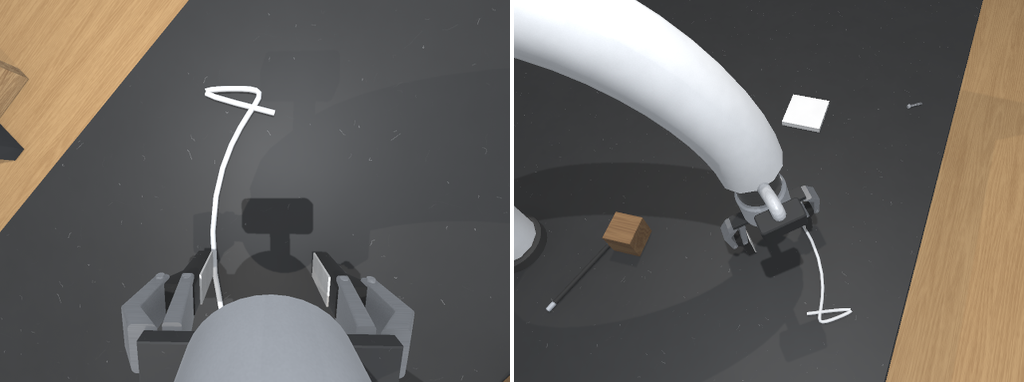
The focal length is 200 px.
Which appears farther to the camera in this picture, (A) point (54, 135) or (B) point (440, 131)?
(A) point (54, 135)

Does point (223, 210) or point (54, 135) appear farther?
point (54, 135)

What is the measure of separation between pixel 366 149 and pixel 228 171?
0.10m

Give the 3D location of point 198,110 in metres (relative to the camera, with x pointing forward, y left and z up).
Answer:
(0.160, 0.045, 0.064)

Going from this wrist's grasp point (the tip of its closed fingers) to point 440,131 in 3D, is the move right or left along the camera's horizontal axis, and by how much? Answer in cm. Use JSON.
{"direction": "right", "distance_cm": 12.5}

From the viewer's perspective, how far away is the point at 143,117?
0.544ft

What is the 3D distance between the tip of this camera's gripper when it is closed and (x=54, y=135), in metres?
1.29

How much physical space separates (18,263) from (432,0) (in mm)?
397

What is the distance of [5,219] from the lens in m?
1.01

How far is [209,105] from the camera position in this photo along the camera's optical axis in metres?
0.16

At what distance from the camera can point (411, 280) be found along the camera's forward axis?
0.490ft

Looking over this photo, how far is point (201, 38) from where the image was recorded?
0.516 feet

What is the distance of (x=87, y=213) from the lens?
0.577 feet

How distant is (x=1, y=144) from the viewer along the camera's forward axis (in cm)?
90.0

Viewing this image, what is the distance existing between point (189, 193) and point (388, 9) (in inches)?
7.76

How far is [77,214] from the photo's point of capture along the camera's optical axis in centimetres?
17.7

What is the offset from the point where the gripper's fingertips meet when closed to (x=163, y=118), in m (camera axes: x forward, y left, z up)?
(0.011, 0.080, 0.114)

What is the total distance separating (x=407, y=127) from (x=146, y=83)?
0.667ft

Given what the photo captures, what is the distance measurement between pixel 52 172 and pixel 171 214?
4.53 inches

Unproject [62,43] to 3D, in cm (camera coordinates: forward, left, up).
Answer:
(93.0, 88.7, 67.8)

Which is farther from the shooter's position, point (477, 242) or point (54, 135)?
point (54, 135)

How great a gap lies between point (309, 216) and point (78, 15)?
139.7 cm

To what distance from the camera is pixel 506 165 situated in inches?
5.47

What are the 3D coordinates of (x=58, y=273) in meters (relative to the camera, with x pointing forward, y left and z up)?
(0.182, 0.177, -0.074)
